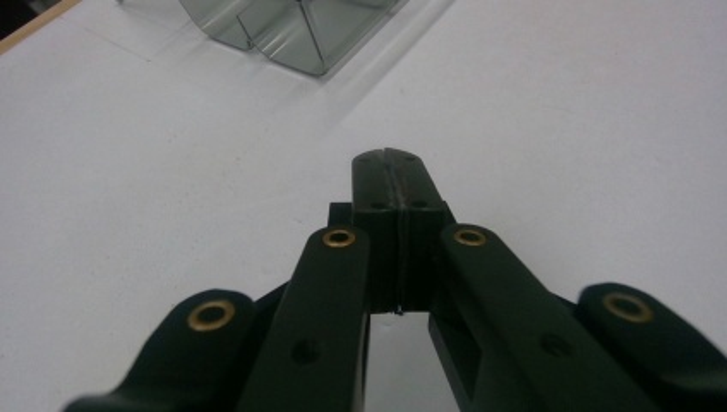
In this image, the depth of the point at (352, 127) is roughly 6.8 inches.
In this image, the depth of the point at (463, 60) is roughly 7.1 inches.
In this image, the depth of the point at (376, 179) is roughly 4.1 inches.
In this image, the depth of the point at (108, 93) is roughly 9.3 inches.
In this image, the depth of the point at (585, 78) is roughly 6.2 inches.
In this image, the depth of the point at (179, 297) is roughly 5.7 inches.
